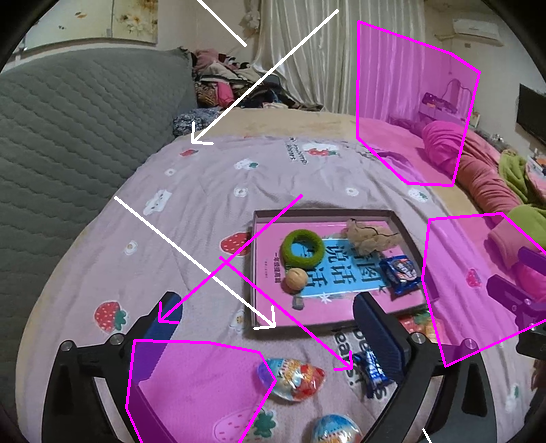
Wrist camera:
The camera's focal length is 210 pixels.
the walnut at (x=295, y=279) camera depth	29.5 cm
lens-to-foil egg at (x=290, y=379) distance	17.9 cm
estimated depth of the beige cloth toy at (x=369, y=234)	33.2 cm
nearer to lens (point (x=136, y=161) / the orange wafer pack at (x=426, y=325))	The orange wafer pack at (x=426, y=325)
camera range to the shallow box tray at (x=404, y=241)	36.2 cm
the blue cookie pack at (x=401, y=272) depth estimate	29.3 cm
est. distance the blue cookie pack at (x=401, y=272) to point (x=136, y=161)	89.9 cm
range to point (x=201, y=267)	33.4 cm
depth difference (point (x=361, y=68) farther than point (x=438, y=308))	151.0 cm
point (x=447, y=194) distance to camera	53.6 cm
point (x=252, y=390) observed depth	19.7 cm
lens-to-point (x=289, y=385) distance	17.6 cm
